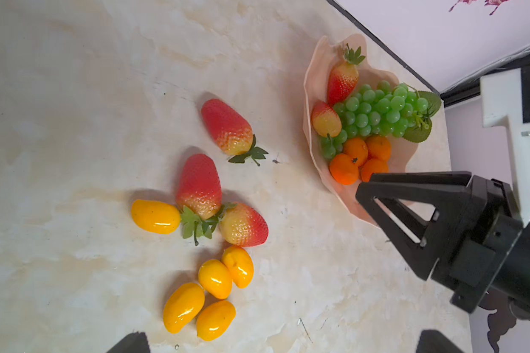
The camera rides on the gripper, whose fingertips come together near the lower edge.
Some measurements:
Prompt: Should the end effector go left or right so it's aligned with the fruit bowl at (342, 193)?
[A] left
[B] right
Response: B

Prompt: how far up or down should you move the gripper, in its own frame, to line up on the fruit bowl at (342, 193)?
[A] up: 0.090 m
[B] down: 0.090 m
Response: B

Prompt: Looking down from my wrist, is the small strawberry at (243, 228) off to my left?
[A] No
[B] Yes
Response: B

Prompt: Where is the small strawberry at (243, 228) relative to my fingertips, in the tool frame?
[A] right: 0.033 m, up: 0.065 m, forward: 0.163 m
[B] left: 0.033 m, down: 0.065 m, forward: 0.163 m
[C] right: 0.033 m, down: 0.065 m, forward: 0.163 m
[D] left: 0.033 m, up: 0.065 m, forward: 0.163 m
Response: B

